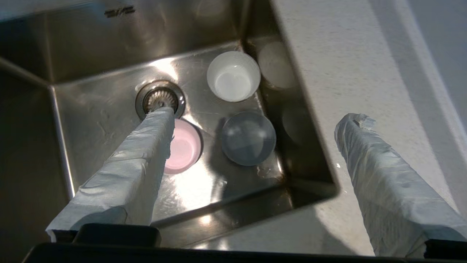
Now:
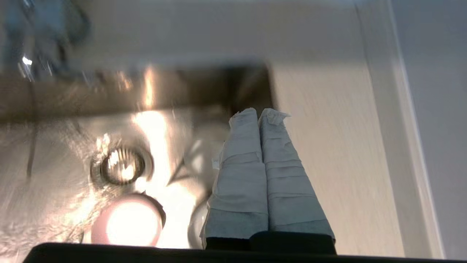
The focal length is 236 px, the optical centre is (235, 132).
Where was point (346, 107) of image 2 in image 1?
out of view
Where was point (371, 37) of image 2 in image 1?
out of view
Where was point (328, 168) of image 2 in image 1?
[323, 36]
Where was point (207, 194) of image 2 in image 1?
[233, 115]
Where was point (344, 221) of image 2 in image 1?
[345, 75]
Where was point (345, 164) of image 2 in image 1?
[339, 30]
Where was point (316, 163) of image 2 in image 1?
[311, 33]
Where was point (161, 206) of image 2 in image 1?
[196, 129]
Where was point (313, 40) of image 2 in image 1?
out of view
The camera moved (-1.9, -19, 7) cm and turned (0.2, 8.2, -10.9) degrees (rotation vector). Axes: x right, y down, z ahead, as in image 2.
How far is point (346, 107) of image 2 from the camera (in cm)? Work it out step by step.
Same point in image 1: out of view, so can't triangulate
Estimated depth ≈ 36.8 cm
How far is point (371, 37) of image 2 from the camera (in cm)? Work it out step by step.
Same point in image 1: out of view, so can't triangulate
Estimated depth ≈ 37.6 cm
